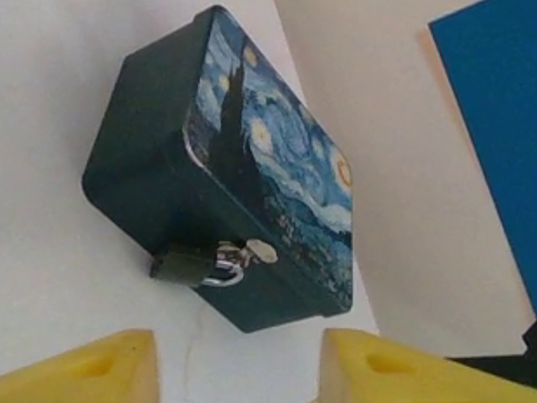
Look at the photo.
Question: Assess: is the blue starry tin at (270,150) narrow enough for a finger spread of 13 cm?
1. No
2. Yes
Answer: 1

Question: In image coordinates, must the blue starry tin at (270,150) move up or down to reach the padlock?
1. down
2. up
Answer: 1

